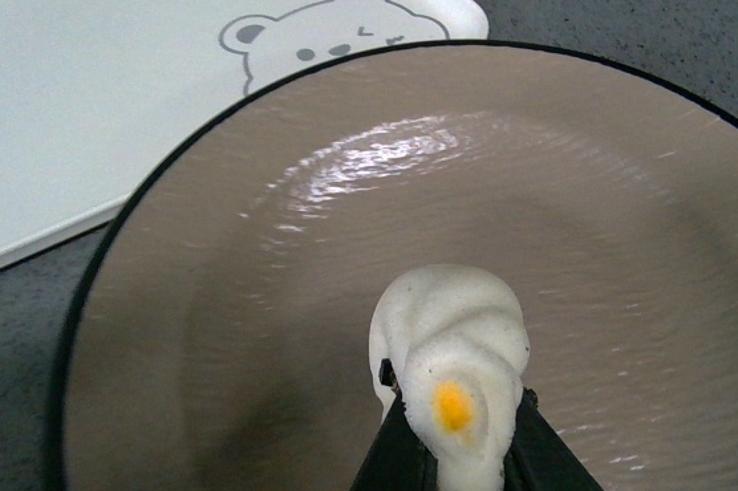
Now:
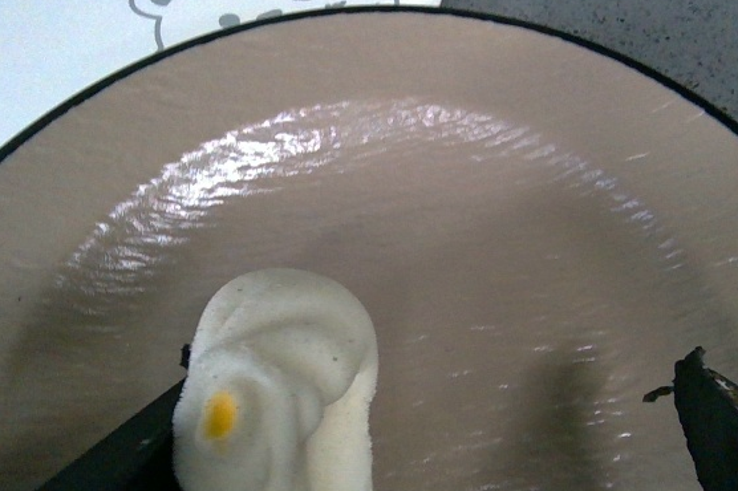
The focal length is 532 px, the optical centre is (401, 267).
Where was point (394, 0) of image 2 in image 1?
[445, 34]
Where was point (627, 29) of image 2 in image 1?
[646, 54]
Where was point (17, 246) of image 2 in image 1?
[186, 230]
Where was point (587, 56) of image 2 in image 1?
[622, 76]
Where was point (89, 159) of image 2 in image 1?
[231, 164]
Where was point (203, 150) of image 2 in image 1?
[316, 157]
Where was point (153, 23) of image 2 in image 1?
[241, 57]
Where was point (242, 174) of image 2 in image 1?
[345, 176]
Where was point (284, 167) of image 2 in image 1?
[378, 170]
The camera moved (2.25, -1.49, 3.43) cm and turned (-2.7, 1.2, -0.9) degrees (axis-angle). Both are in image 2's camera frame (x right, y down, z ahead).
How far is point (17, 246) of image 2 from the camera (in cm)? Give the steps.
Same point in image 1: (186, 230)
Lens distortion: small
Without the rotation = (186, 230) rotated by (2.7, -1.2, 0.9) degrees = (173, 201)
Disparity in x = 173 - 17 = 156 px
Pixels from centre = 173 - 401 = -228 px
Depth = (focal length * move right - pixels from centre * move ahead) / disparity = (532 * 2.25 - (-228) * 3.43) / 156 = (1197 - (-782.04)) / 156 = 1979.04 / 156 = 12.7 cm
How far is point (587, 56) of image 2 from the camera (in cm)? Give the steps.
Same point in image 1: (622, 76)
Lens distortion: small
Without the rotation = (622, 76) rotated by (2.7, -1.2, 0.9) degrees = (616, 52)
Disparity in x = 616 - 587 = 29 px
Pixels from centre = 616 - 401 = 215 px
Depth = (focal length * move right - pixels from centre * move ahead) / disparity = (532 * 2.25 - 215 * 3.43) / 29 = (1197 - 737.45) / 29 = 459.55 / 29 = 15.8 cm
